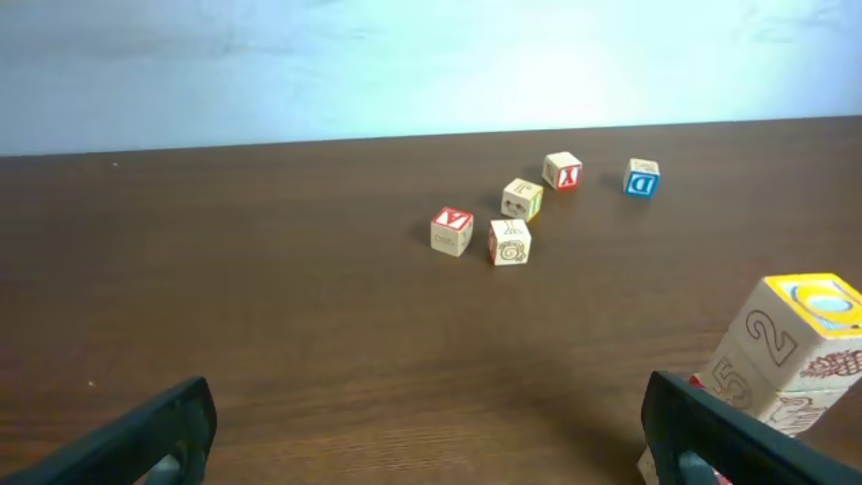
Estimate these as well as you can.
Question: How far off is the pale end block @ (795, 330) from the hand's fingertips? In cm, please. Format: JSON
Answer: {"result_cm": 13.8}

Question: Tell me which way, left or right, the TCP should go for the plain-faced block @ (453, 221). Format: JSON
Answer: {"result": "right"}

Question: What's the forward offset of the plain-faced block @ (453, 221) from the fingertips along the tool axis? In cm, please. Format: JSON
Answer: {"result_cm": 29.6}

